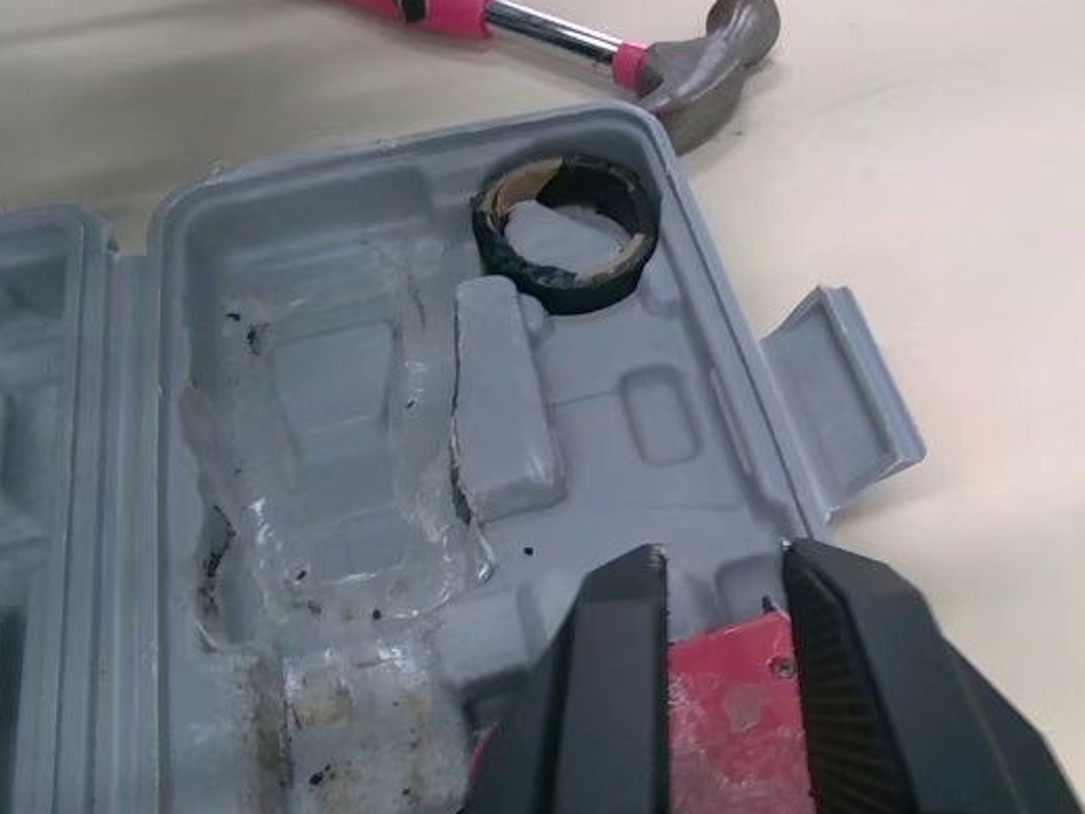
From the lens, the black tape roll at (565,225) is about 0.199 meters away.
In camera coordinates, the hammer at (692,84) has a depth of 0.216 meters.
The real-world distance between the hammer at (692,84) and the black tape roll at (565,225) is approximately 0.057 meters.
